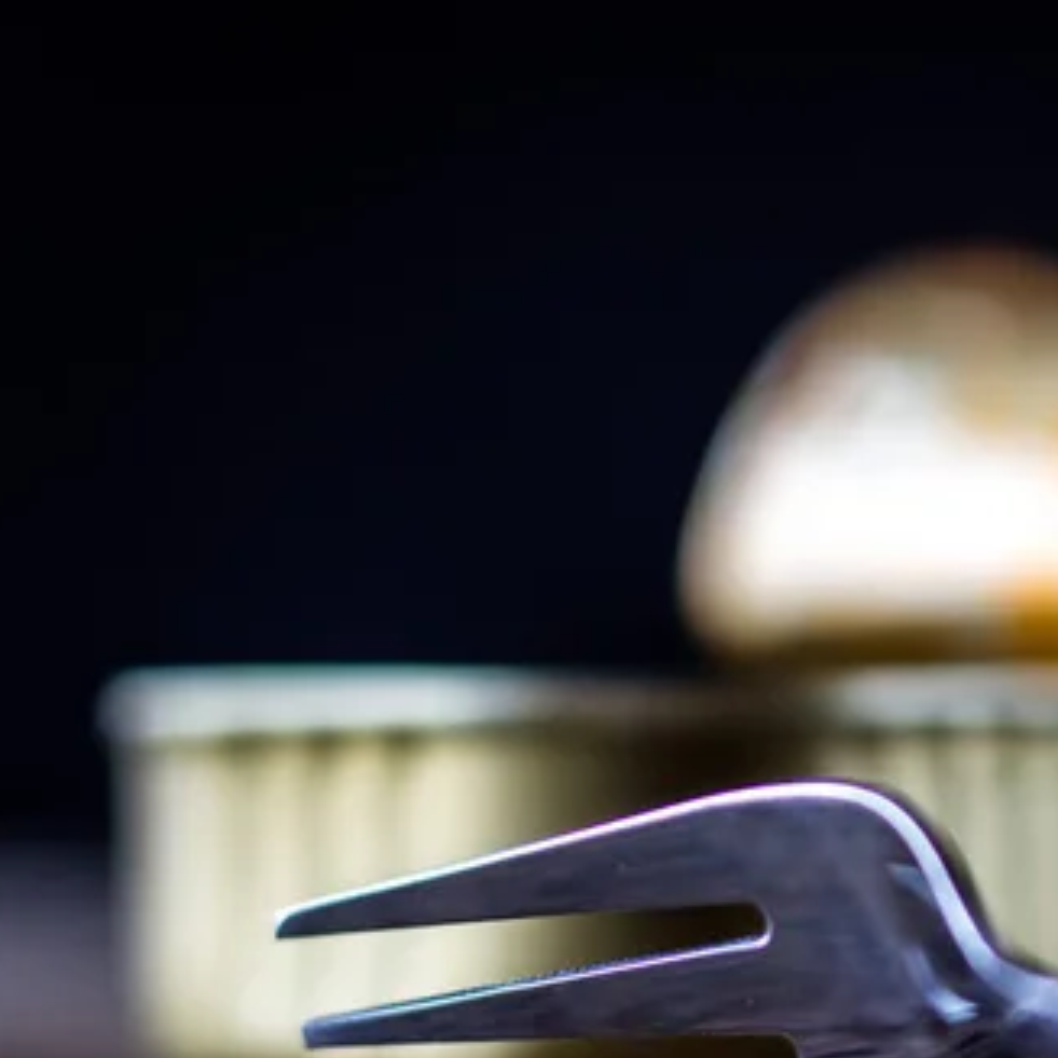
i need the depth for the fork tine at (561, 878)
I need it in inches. 8.2 inches
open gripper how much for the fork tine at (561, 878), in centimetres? 0.4 centimetres
